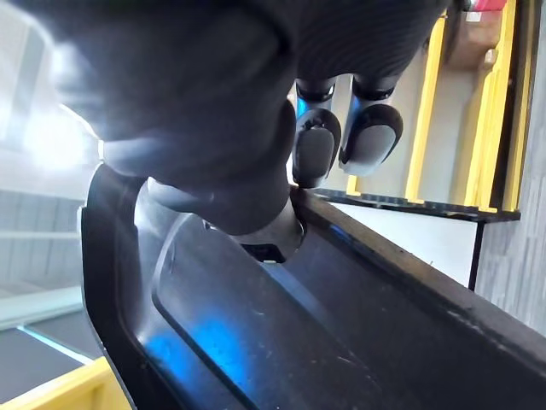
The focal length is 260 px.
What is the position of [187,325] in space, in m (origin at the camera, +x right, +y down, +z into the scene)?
(-0.054, 0.075, 0.173)

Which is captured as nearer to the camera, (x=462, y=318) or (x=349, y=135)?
(x=462, y=318)

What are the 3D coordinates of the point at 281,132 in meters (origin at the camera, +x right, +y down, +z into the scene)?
(0.004, -0.024, 0.077)

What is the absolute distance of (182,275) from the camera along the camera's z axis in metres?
0.181

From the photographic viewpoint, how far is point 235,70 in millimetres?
52

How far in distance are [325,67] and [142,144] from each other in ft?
0.185

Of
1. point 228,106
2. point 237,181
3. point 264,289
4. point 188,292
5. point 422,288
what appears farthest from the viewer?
point 188,292

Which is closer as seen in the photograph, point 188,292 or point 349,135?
point 349,135

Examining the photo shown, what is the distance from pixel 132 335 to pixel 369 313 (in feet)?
0.681

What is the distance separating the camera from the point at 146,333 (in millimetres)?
209

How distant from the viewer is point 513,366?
9.0 cm

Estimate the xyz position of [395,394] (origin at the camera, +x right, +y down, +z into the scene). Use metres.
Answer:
(0.059, 0.083, 0.119)

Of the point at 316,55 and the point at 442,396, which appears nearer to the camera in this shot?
the point at 316,55

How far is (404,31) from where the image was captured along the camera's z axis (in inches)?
2.51

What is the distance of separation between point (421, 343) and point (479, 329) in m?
0.021

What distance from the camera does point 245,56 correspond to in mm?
51

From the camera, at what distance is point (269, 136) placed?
0.239 feet

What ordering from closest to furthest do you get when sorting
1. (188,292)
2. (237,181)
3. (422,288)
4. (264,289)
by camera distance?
(237,181), (422,288), (264,289), (188,292)

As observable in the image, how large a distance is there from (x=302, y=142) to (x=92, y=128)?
0.264 feet

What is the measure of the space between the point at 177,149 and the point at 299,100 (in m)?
0.075

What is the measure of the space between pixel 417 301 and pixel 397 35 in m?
0.092

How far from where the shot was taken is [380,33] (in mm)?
64

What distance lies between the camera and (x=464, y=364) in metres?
0.100
